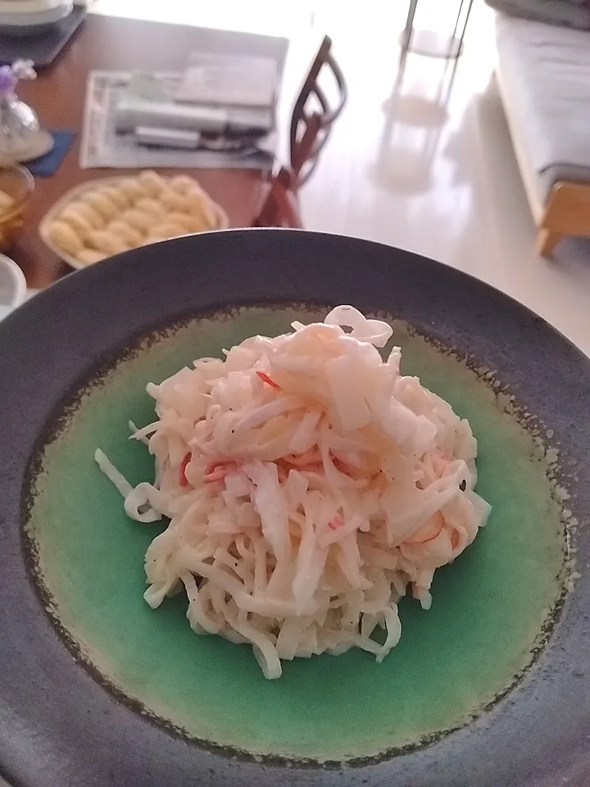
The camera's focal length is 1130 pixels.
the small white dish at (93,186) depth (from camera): 123 centimeters
